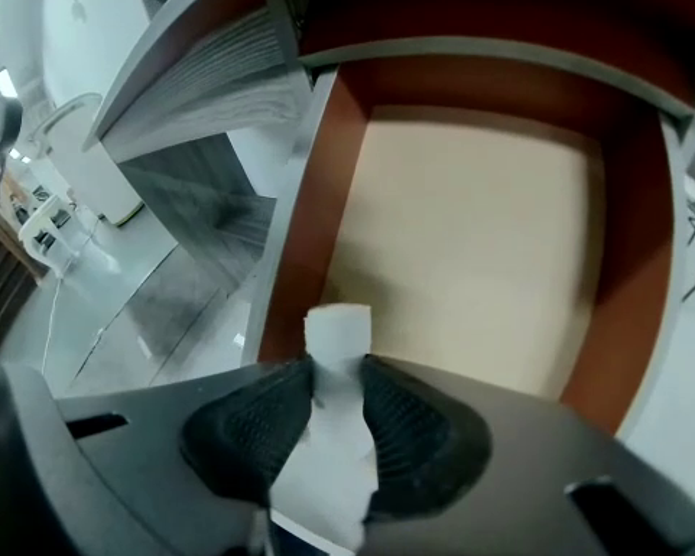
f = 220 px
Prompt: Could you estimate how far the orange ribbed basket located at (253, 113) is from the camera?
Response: Not in view

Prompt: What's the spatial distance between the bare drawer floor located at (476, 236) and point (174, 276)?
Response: 81.5 cm

